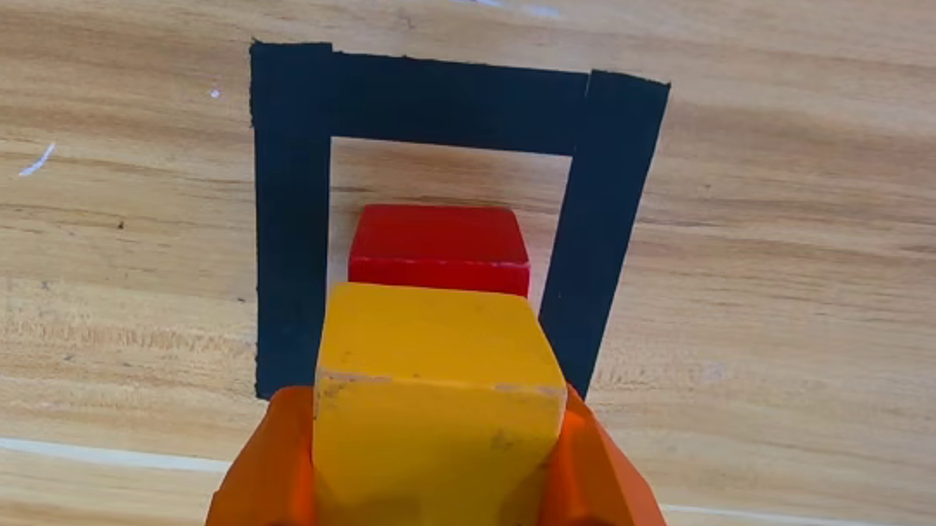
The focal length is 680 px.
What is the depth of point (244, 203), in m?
0.185
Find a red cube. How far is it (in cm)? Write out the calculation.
Location: (440, 248)
Endpoints: (354, 238), (526, 253)
Size in the image = √((526 - 354)² + (253 - 238)²) = 173 px
True size ≈ 3.9 cm
Depth = focal length × true size / size in the image = 680 × 3.9 / 173 = 15.3 cm
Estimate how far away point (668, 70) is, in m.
0.163
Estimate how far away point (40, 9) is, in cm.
16.3
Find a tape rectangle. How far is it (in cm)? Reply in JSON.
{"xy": [291, 215], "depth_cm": 18.6}
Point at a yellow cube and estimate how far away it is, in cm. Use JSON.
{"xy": [436, 412], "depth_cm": 11.4}
